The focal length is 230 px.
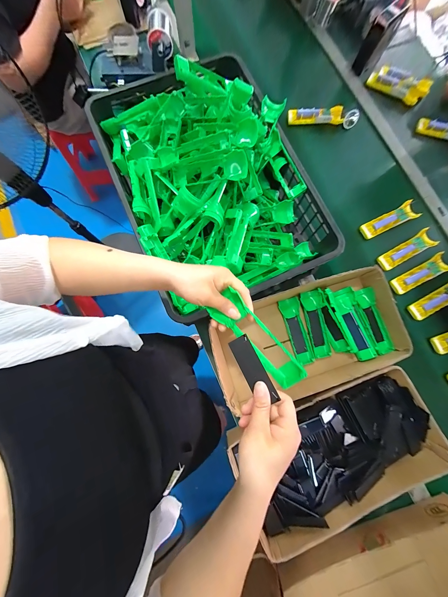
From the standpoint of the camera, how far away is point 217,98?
0.507 m

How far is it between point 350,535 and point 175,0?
4.363ft

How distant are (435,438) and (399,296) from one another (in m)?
0.324

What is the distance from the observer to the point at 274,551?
1.427 ft

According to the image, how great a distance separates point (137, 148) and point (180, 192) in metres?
0.175

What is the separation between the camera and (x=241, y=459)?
0.249 meters

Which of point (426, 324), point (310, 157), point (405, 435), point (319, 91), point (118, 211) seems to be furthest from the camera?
point (118, 211)

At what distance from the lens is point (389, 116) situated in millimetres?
712

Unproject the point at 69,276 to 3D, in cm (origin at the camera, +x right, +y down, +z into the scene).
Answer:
(-21.4, -3.0, 31.2)

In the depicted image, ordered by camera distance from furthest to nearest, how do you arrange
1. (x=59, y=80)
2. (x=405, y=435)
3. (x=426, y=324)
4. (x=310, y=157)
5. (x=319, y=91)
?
1. (x=59, y=80)
2. (x=319, y=91)
3. (x=310, y=157)
4. (x=426, y=324)
5. (x=405, y=435)

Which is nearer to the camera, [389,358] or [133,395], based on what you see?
[133,395]

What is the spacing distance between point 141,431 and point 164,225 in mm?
401

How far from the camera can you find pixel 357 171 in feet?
2.083

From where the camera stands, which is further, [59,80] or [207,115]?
[59,80]

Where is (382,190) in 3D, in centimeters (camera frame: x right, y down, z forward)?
(43.4, -29.6, 62.0)

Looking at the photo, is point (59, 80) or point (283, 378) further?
point (59, 80)

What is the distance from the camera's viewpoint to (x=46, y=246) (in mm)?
307

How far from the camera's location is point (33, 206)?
0.782 meters

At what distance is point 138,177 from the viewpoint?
52.2 centimetres

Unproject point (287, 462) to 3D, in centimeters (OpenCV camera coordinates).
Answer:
(7.2, 18.4, 25.3)

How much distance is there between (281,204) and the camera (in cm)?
52.8

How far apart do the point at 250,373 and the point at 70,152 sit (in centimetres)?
151.0

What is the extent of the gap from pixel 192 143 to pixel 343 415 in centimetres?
68.3
